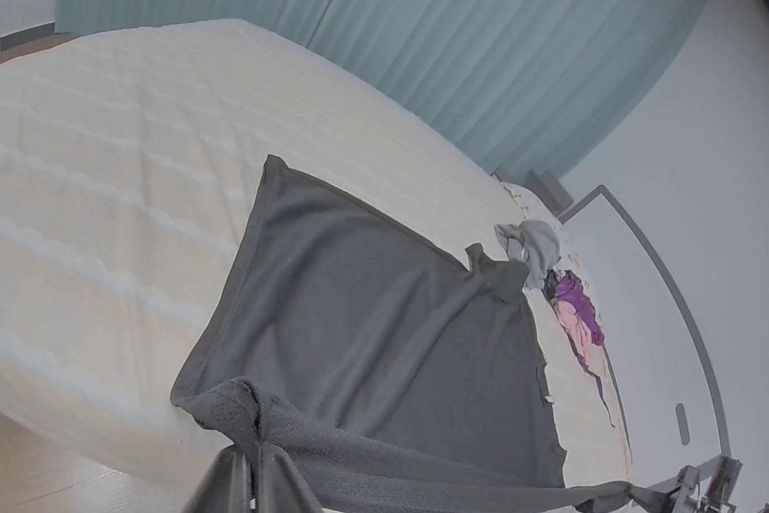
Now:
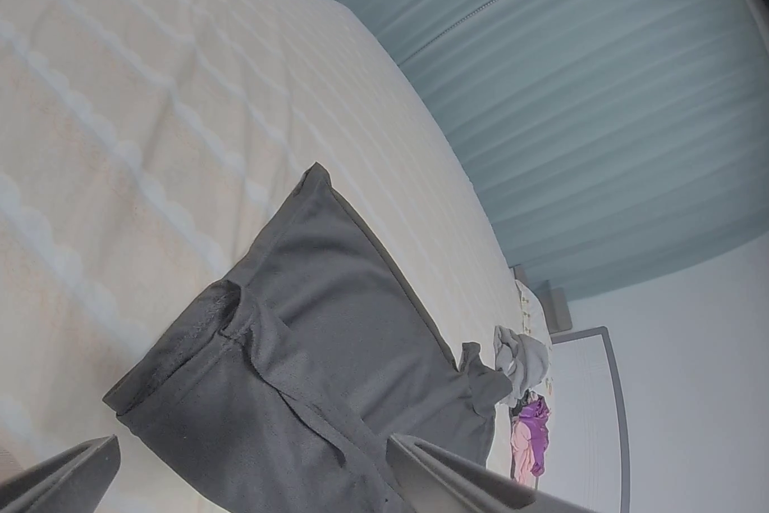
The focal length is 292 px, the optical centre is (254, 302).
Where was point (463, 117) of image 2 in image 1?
[384, 63]
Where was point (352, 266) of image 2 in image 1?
[331, 217]
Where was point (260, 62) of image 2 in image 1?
[192, 100]
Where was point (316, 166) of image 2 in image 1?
[270, 157]
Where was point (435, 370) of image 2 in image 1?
[445, 275]
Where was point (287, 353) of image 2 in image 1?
[306, 298]
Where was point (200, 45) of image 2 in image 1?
[143, 107]
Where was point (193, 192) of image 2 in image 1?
[189, 208]
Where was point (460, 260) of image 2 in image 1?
[432, 183]
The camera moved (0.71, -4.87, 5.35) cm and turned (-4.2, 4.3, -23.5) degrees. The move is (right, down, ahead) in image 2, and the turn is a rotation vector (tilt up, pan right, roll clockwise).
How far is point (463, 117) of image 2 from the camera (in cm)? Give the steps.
Match in image 1: (384, 63)
Lens distortion: too large to triangulate
Estimated depth ~ 107.8 cm
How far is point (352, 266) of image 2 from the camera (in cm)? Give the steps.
Match in image 1: (331, 217)
Lens distortion: small
Without the rotation = (331, 217) rotated by (4.2, -4.3, 23.5) degrees = (341, 230)
Parallax in y = 230 - 266 = -36 px
Pixels from centre = 230 - 302 = -72 px
Depth = (focal length * move down - pixels from centre * move ahead) / parallax = (292 * (-4.87) - (-72) * 5.35) / (-36) = (-1422.04 - (-385.2)) / (-36) = -1036.84 / (-36) = 28.8 cm
